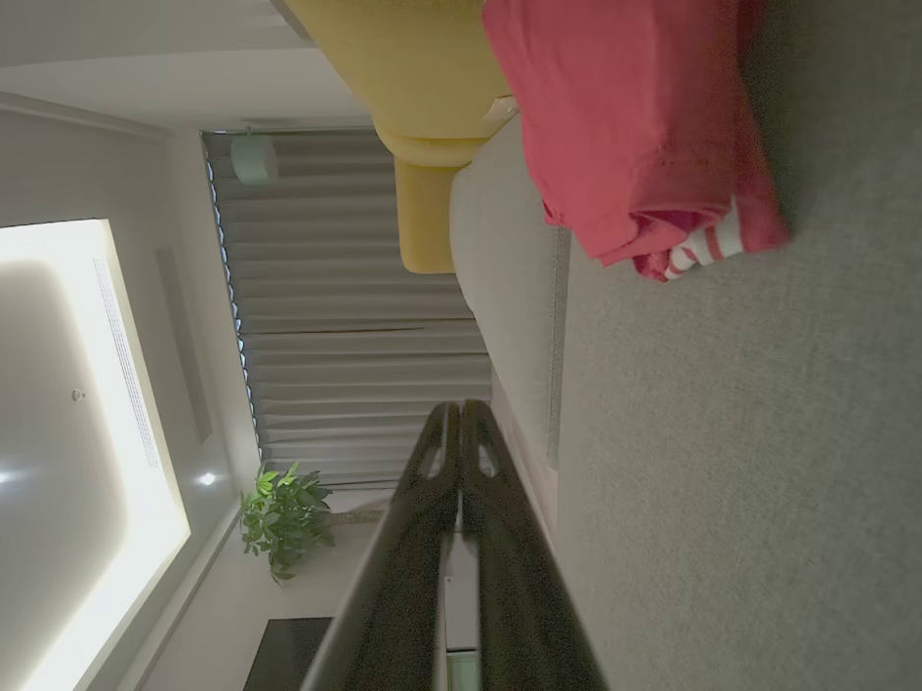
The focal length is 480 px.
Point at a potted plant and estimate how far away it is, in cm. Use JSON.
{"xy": [283, 507], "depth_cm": 354.4}
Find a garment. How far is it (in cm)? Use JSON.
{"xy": [617, 55], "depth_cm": 16.0}
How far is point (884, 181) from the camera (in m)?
0.119
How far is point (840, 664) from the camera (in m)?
0.139
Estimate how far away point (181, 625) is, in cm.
293.0
